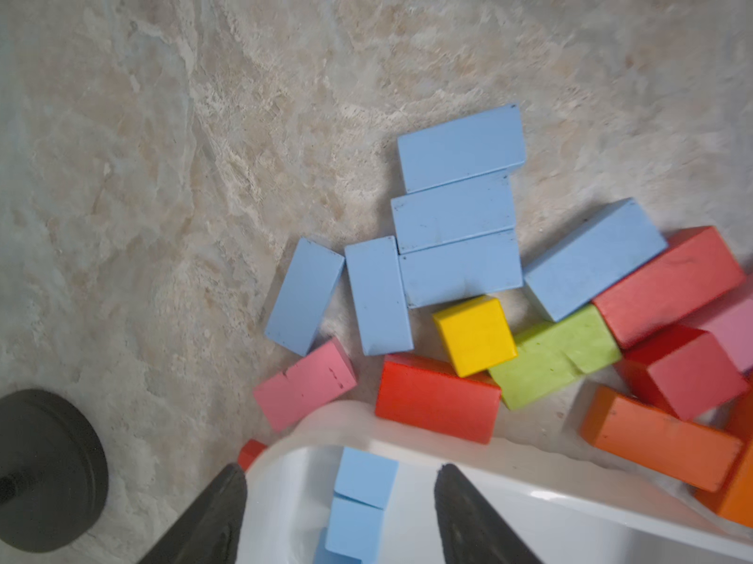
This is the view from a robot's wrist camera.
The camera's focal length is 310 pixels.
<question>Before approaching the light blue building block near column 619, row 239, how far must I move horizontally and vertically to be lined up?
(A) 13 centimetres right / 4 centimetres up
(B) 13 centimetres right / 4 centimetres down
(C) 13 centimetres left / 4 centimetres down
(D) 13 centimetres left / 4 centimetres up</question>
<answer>A</answer>
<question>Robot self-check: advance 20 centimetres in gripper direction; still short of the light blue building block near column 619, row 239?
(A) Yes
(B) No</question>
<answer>B</answer>
